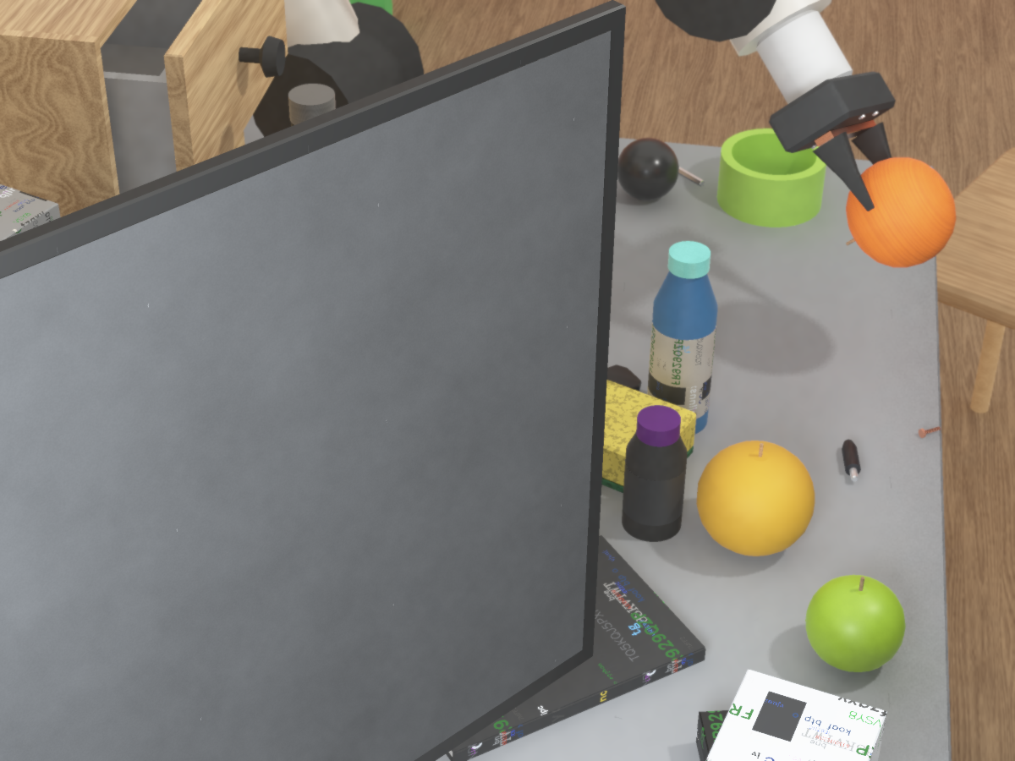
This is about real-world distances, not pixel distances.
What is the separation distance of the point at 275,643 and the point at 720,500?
50.9 cm

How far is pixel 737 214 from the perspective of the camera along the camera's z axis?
1.648 m

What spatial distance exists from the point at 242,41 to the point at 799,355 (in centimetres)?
52.3

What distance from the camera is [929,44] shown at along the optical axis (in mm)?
3925

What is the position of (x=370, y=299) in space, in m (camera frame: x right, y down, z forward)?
(-0.055, -0.033, 0.745)

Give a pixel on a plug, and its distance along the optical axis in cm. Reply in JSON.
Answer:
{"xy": [851, 459], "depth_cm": 135.5}

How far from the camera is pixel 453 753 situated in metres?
1.121

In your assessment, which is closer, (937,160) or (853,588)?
(853,588)

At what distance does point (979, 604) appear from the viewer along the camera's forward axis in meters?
2.523

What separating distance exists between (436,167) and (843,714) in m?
0.360

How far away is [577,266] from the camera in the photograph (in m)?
0.830

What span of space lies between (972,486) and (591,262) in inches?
79.18

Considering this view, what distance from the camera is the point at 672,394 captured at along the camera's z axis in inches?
53.97

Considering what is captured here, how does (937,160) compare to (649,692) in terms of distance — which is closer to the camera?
(649,692)

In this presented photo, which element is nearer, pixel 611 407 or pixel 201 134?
pixel 201 134

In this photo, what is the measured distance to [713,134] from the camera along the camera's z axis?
11.797 feet

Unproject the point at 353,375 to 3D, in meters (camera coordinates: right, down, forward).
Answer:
(-0.064, -0.002, 0.759)

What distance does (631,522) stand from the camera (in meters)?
1.295
